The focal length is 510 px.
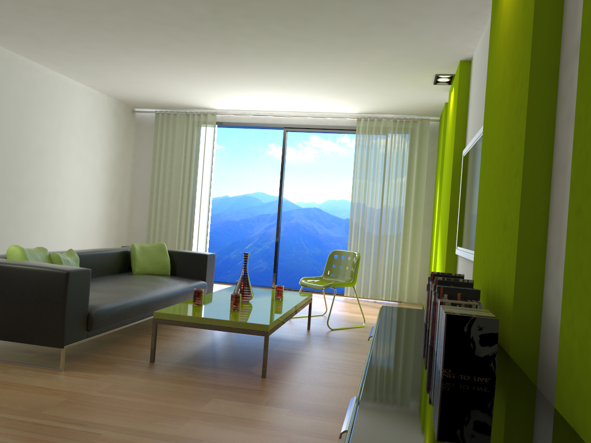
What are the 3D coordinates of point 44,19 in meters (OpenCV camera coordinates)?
(-2.21, -1.77, 4.49)

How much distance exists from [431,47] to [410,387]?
374 centimetres

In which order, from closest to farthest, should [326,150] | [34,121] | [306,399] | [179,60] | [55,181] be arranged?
[306,399], [179,60], [34,121], [55,181], [326,150]

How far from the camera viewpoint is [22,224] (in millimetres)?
5850

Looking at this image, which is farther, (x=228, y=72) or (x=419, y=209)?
(x=419, y=209)

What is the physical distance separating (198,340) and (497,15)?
315cm

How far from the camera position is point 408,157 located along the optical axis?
715 centimetres

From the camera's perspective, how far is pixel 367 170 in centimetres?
729

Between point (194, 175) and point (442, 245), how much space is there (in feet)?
13.6

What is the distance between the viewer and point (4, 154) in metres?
5.52

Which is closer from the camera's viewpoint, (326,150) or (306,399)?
(306,399)

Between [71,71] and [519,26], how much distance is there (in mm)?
5497

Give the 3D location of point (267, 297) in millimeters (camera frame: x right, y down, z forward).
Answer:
(-246, 666, 4491)

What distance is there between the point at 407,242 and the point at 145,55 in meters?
4.16

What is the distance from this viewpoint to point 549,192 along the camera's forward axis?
1.89 meters

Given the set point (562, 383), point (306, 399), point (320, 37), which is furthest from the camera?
point (320, 37)

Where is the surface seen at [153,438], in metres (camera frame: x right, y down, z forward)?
(-0.64, 0.98, 2.31)

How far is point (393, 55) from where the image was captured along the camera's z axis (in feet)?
15.6

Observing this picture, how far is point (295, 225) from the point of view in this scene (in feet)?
45.4

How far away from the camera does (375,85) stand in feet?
19.0

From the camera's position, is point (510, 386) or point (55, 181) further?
point (55, 181)

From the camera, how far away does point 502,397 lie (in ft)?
4.60

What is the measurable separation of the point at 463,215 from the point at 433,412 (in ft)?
10.6
